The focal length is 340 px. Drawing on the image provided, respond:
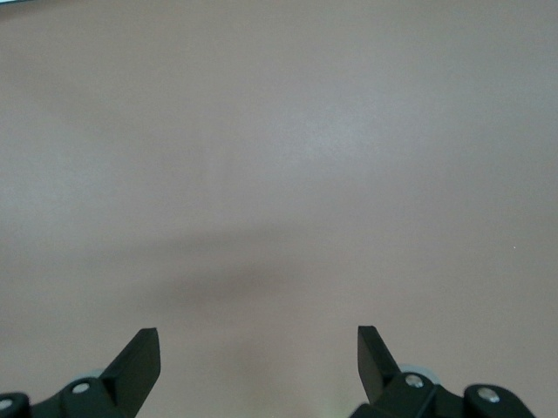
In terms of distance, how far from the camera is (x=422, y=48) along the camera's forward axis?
0.619 metres

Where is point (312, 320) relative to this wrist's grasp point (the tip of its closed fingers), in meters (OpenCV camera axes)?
(0.074, 0.163, 0.514)

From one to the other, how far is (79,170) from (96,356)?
38.8cm

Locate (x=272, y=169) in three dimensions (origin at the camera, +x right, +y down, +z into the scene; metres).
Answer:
(-0.017, -0.079, 0.651)

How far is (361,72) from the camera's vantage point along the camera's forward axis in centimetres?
62.7

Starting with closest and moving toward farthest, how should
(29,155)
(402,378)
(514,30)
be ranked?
1. (402,378)
2. (514,30)
3. (29,155)

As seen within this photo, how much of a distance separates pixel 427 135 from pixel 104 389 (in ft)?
2.146

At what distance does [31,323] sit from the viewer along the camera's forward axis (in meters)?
0.697

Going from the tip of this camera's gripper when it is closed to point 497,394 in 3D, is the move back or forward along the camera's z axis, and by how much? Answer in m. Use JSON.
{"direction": "back", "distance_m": 0.069}

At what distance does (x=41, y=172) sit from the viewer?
2.181 ft

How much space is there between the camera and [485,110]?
0.625 meters

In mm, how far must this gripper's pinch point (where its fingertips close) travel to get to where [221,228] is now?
512

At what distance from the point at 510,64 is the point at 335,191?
1.300 ft

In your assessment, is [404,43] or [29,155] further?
[29,155]

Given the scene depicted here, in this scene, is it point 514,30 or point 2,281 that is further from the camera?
point 2,281

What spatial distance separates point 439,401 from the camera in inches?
3.93

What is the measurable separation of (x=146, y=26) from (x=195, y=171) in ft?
0.937

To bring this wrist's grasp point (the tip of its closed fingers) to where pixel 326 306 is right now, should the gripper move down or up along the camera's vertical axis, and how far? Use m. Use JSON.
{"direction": "down", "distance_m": 0.134}

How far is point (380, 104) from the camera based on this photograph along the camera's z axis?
63.1 cm

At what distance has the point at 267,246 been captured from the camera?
26.20 inches

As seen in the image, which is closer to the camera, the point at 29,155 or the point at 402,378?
the point at 402,378

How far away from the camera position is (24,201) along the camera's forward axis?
0.672 metres

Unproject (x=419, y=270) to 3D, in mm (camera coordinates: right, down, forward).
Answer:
(272, 118, 660)

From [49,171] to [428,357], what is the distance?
84.6 centimetres

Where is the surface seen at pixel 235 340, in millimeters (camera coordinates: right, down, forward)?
(-93, 265, 686)

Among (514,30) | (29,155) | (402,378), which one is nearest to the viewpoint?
(402,378)

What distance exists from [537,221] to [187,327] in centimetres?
72.1
